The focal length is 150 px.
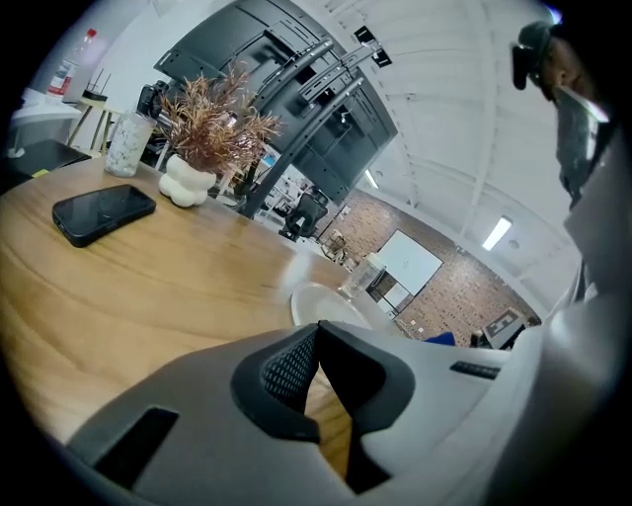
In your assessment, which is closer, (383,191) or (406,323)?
(406,323)

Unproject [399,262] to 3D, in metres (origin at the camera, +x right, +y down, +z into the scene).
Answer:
(1.677, 0.216, 2.826)

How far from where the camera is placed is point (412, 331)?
2732mm

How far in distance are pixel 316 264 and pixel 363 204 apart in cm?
436.9

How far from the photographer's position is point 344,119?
1.635 ft

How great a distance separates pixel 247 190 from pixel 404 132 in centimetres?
276.3

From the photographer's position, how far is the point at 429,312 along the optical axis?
2.676 metres

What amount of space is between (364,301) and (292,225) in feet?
7.023

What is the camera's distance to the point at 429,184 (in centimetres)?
255.9

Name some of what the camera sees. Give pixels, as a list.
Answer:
- ceiling light strip [497, 234]
- glass plate [320, 305]

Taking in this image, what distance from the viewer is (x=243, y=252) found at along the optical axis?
0.282 metres

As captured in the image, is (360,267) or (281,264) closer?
(281,264)

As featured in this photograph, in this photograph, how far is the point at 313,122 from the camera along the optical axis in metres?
0.472

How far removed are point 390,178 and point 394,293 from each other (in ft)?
9.182

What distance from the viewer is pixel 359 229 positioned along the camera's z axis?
165.90 inches

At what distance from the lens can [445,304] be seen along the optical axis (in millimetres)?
2538

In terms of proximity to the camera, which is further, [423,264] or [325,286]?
[423,264]

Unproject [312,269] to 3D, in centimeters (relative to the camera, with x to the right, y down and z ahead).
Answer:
(-1.6, 5.7, 47.9)
